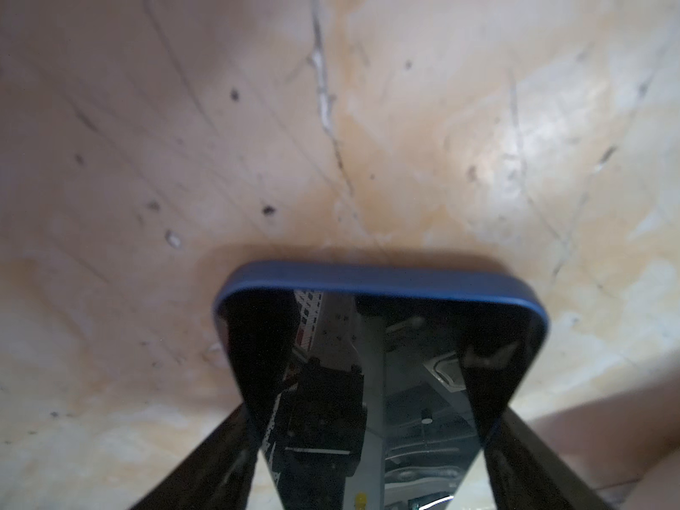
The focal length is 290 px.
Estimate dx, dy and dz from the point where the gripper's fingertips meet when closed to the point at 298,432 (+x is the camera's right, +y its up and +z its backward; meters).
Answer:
(-0.021, 0.000, 0.006)

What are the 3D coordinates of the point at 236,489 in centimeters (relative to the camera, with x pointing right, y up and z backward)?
(-2.9, -6.2, -8.5)

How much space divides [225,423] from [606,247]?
0.103 metres

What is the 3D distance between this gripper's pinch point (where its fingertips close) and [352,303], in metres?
0.053

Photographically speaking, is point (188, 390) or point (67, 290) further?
point (188, 390)

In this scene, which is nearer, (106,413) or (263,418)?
(263,418)

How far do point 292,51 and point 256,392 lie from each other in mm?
74

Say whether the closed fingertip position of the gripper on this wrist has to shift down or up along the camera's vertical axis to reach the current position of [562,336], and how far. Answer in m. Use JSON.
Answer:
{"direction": "up", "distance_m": 0.029}

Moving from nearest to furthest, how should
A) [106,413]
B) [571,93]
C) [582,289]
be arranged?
[571,93]
[582,289]
[106,413]

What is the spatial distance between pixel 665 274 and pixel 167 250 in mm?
112

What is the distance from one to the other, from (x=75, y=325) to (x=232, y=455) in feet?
0.175

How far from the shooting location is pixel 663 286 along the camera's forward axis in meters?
0.059

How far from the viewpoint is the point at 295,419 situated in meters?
0.085

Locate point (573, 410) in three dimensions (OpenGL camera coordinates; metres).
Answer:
(0.078, -0.049, -0.088)

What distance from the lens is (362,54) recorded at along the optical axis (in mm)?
43

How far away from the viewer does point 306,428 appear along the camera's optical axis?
0.284ft

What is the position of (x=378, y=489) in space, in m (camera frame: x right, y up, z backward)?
(0.015, -0.081, -0.105)

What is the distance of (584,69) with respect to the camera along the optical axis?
0.040 metres

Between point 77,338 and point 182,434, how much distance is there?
52mm

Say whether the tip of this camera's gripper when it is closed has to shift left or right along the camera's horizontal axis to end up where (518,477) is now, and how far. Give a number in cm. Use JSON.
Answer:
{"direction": "right", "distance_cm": 3.6}

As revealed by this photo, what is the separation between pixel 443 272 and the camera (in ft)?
0.195

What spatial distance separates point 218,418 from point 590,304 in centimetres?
12.0

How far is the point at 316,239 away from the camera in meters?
0.062

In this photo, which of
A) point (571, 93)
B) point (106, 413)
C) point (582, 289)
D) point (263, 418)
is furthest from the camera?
point (106, 413)

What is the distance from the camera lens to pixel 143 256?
69 millimetres

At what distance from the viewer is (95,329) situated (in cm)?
8.5
